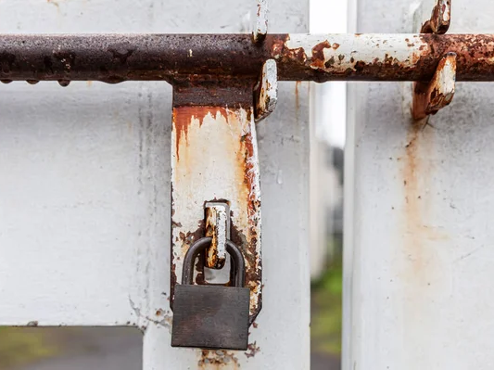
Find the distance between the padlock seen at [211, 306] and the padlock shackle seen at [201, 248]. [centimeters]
4.0 centimeters
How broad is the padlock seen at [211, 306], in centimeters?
4.8 centimeters
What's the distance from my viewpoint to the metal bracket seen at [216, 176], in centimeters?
48.8 centimeters
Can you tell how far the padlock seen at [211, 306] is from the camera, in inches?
17.9 inches
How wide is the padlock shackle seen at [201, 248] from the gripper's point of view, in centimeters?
4.0 centimeters
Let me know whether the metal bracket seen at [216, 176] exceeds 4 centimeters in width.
yes
